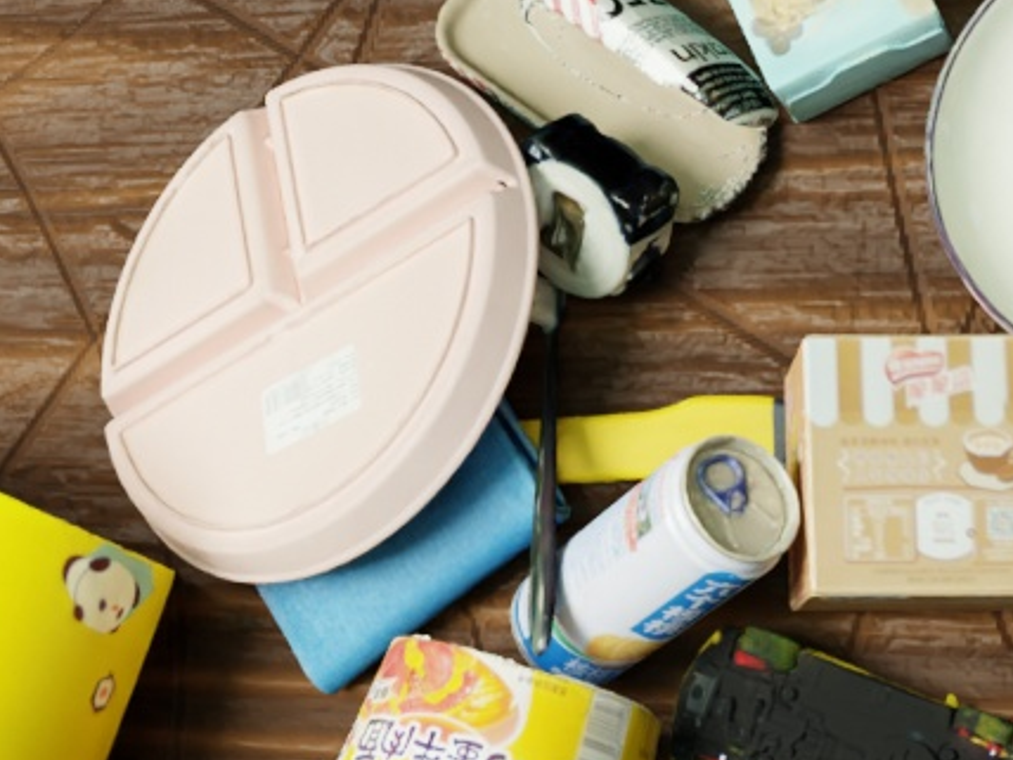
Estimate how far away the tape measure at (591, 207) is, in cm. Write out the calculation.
Endpoints: (582, 116), (582, 299)
True size ≈ 7.5 cm
Size in the image = 299 - 116 = 183 px
Focal length ≈ 2170 px
Depth = focal length · true size / size in the image = 2170 · 7.5 / 183 = 88.9 cm
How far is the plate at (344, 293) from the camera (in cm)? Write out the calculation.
Endpoints: (318, 70), (318, 575)
True size ≈ 21.0 cm
Size in the image = 575 - 70 = 505 px
Depth = focal length · true size / size in the image = 2170 · 21.0 / 505 = 90.2 cm
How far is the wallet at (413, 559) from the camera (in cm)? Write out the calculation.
Endpoints: (286, 642), (536, 456)
True size ≈ 12.8 cm
Size in the image = √((536 - 286)² + (642 - 456)²) = 312 px
Depth = focal length · true size / size in the image = 2170 · 12.8 / 312 = 89.0 cm
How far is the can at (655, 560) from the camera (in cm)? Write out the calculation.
Endpoints: (524, 658), (782, 465)
True size ≈ 12.1 cm
Size in the image = √((782 - 524)² + (658 - 465)²) = 322 px
Depth = focal length · true size / size in the image = 2170 · 12.1 / 322 = 81.5 cm
